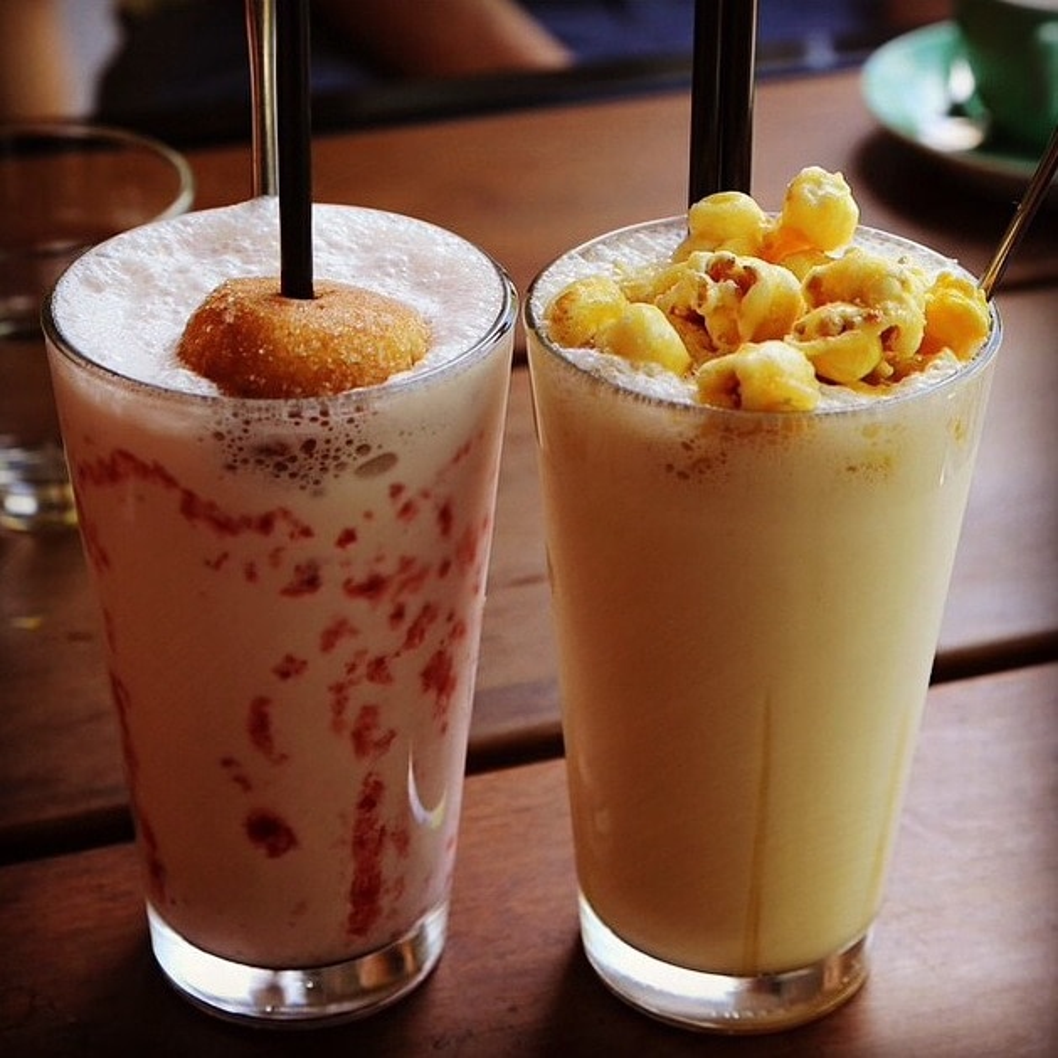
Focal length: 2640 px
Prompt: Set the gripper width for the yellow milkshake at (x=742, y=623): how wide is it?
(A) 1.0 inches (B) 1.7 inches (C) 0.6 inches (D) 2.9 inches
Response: D

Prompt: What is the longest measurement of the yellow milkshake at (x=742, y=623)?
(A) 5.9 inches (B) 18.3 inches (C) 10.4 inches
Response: A

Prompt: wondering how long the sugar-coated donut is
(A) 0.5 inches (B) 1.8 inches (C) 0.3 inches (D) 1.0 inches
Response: B

